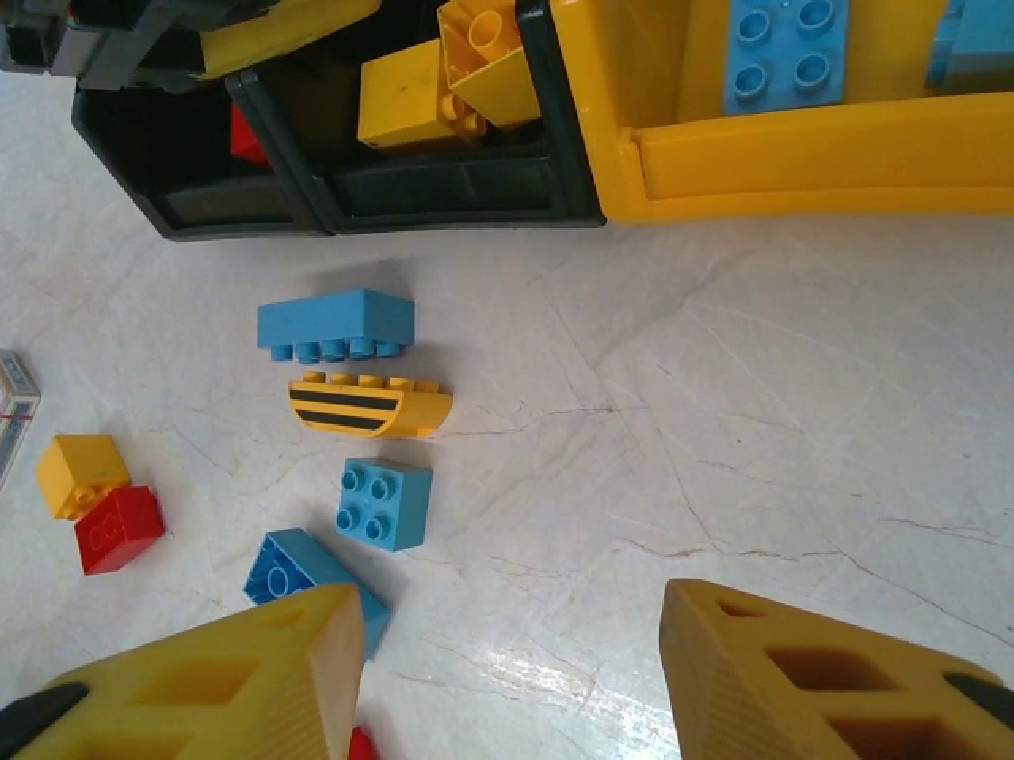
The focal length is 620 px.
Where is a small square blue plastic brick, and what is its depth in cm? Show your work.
Location: (384, 502)
Opposite edges: (341, 500), (426, 512)
Size in pixels = √((426 − 341)² + (512 − 500)²) = 86 px
Actual size ≈ 3.5 cm
Distance from the camera = focal length × actual size ÷ size in pixels = 620 × 3.5 ÷ 86 = 25.2 cm
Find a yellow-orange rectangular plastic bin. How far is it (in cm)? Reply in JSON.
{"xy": [761, 157], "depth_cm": 16.2}
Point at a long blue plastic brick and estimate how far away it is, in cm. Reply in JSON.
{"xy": [333, 325], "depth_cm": 25.0}
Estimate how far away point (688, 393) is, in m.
0.207
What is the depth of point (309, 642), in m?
0.071
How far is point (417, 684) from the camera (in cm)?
25.4
